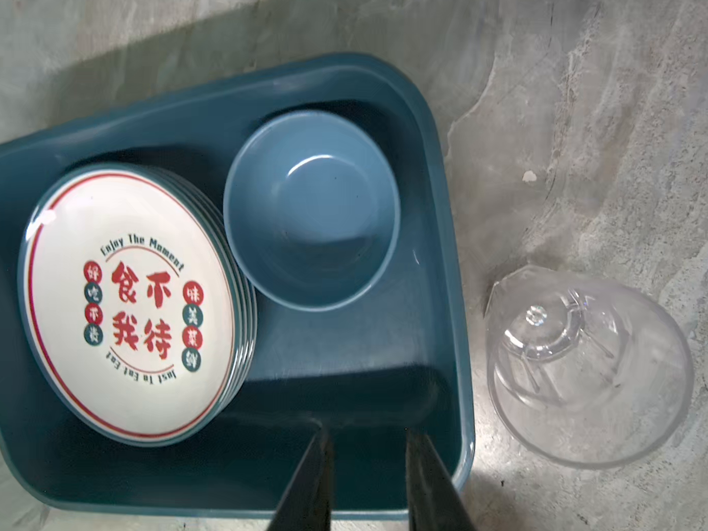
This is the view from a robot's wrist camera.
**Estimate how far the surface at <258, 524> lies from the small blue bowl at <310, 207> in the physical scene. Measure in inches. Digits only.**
10.9

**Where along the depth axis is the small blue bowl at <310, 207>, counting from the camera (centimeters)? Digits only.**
25.3

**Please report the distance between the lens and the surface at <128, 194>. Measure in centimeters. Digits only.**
25.3

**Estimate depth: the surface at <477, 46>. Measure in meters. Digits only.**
0.218

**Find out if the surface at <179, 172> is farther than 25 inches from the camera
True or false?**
false

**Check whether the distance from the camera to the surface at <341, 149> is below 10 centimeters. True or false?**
false

